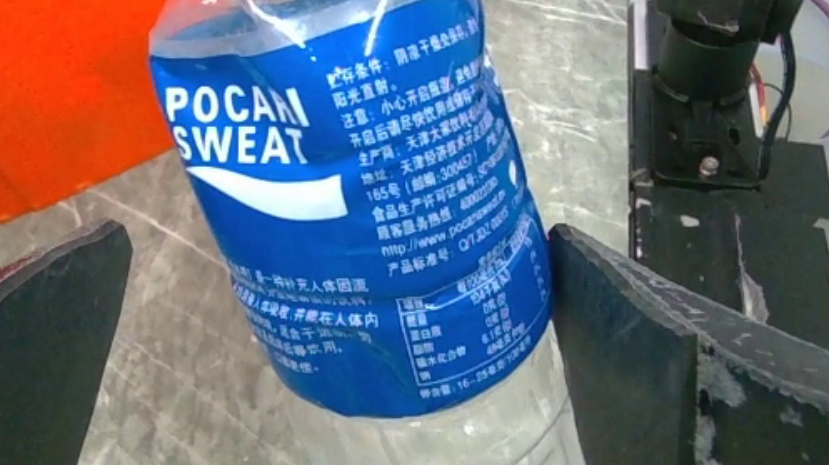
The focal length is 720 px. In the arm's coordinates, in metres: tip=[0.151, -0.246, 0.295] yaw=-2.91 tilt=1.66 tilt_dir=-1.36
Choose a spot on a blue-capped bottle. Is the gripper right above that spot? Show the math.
Blue-capped bottle: at (332, 105)
Spot straight below the gripper: (334, 235)
Gap right in the picture ≈ 0.009 m
Gap up in the picture ≈ -0.017 m, after correcting for the viewing angle (in raw pixels, the point is above the landing spot)
Picture right, in the arm's axes = (cos(yaw), sin(yaw)) = (cos(-2.91), sin(-2.91)) = (-0.973, -0.230)
Picture up, in the arm's axes = (-sin(yaw), cos(yaw)) = (0.230, -0.973)
Move = gap right · picture right + gap up · picture up = 0.009 · (-0.973, -0.230) + (-0.017) · (0.230, -0.973) = (-0.013, 0.014) m
Goal = tip + move = (0.151, -0.246) + (-0.013, 0.014) = (0.138, -0.232) m
Distance to move = √((-0.013)² + 0.014²) = 0.019 m
Lined up (within 0.02 m)? 0.019 < 0.02, so yes
